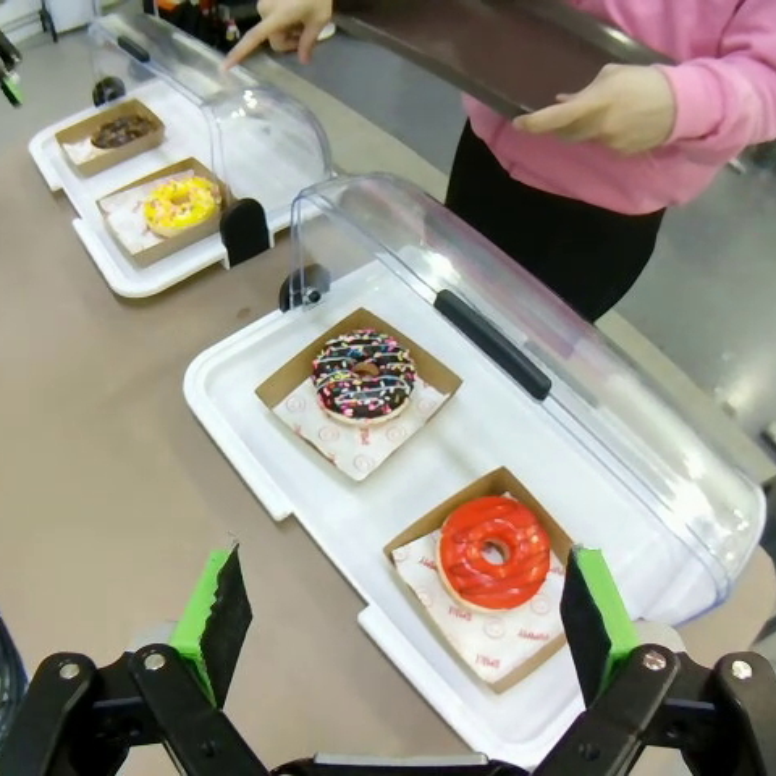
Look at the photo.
- If you spun the picture half a turn, which of the red glazed donut at pixel x=493, y=521 or the dark sprinkled donut at pixel x=364, y=372 would sit lower in the frame?
= the dark sprinkled donut
- Would pushing the dark sprinkled donut at pixel x=364, y=372 to the right, as seen from the camera, move it toward the red glazed donut at pixel x=493, y=521?
= yes
- If a robot misplaced the red glazed donut at pixel x=493, y=521 onto the dark sprinkled donut at pixel x=364, y=372's location, which direction in the image fixes it, right or left?
= right
